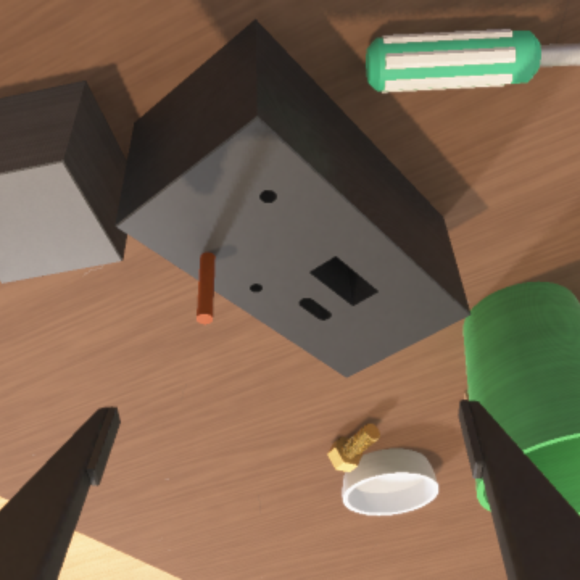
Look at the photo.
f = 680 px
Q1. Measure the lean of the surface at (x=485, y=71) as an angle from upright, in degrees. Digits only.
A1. 81

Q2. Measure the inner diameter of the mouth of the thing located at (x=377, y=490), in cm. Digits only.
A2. 6.1

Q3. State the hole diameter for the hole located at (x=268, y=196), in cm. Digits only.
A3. 0.6

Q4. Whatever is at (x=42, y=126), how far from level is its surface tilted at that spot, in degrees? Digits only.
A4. 90

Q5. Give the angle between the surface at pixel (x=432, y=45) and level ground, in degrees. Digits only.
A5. 68

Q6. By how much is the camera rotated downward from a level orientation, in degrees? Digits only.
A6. 41

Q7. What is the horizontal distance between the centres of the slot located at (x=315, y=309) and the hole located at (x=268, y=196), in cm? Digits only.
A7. 5.8

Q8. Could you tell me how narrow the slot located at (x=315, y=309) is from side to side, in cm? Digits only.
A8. 0.6

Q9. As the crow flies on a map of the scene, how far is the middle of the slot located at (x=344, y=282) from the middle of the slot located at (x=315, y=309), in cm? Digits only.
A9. 1.8

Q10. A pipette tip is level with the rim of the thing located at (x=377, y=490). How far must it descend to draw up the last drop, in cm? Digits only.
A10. 1.5

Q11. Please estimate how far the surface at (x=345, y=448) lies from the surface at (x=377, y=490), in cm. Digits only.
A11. 8.2

